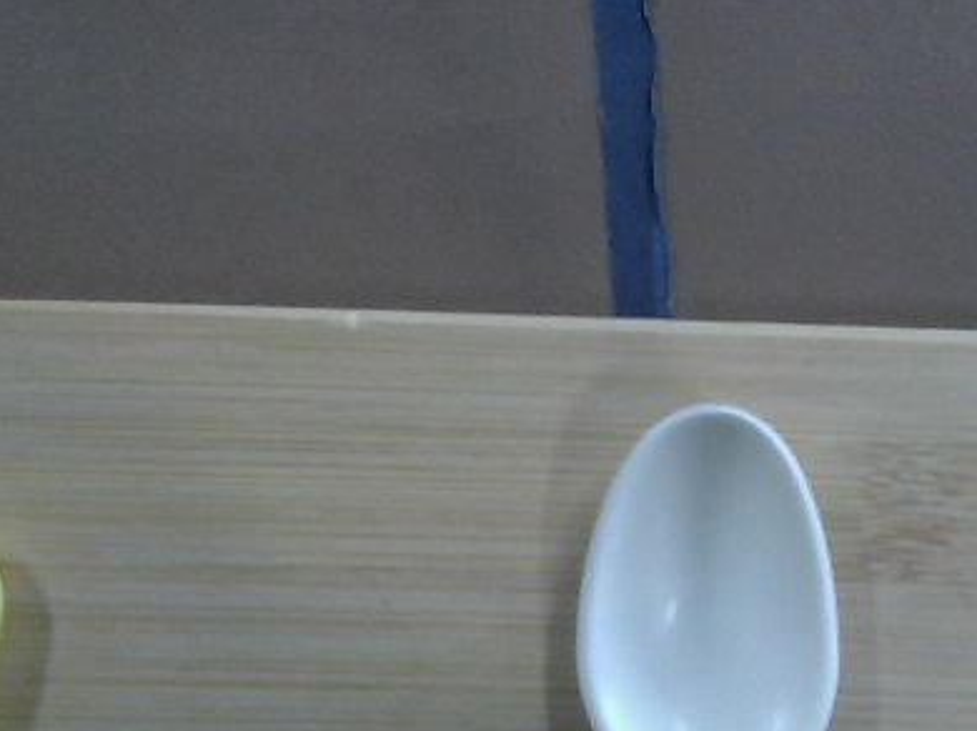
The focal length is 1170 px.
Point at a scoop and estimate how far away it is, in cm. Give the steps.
Location: (710, 664)
Edge pixels: (579, 679), (837, 679)
Span in pixels = 837 - 579 = 258 px
Actual span ≈ 3.3 cm
Distance = focal length × actual span / span in pixels = 1170 × 3.3 / 258 = 15.0 cm
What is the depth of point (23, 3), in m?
0.18
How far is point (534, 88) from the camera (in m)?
0.18
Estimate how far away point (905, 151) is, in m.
0.18
